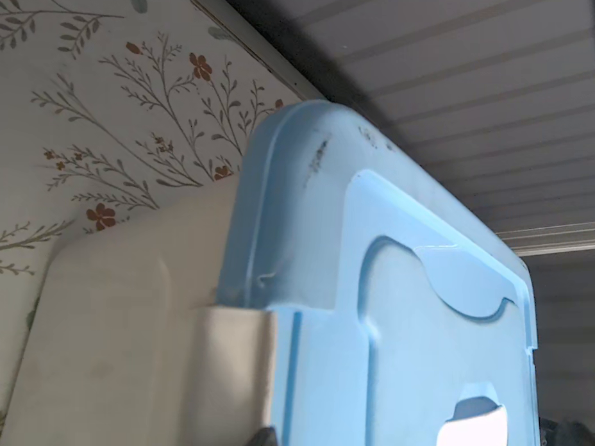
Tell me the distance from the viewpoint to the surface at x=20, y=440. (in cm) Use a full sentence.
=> The range from the camera to the surface at x=20, y=440 is 22.8 centimeters.
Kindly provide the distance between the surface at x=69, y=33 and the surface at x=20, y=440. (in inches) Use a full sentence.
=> The surface at x=69, y=33 and the surface at x=20, y=440 are 7.6 inches apart.
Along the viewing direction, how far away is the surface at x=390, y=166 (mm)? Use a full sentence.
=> The range from the camera to the surface at x=390, y=166 is 173 millimeters.
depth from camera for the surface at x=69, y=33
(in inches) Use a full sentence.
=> In this image, the depth of the surface at x=69, y=33 is roughly 11.1 inches.
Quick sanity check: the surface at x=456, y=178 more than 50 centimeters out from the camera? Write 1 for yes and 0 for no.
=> 1
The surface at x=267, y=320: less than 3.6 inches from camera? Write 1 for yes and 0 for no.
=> 0
